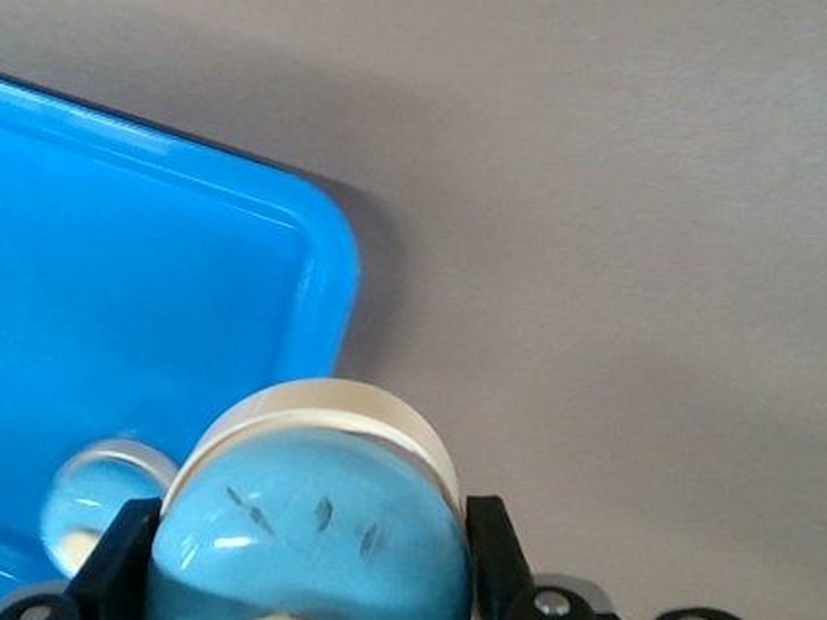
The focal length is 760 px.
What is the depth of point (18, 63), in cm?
32.2
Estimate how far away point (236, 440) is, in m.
0.133
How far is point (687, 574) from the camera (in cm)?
30.8
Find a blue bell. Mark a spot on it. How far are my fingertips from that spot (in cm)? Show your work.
Where the fingertips would meet: pixel (313, 527), depth ≈ 16.4 cm
Blue bell: pixel (314, 572), depth ≈ 11.3 cm
Ahead = object depth - fingertip depth = 11.3 - 16.4 = -5.1 cm
Right of the fingertips ≈ 0.4 cm
Down from the fingertips ≈ -1.2 cm
Straight-line distance = √(ahead² + right² + down²) = √((-5.1)² + 0.4² + (-1.2)²) = 5.3 cm
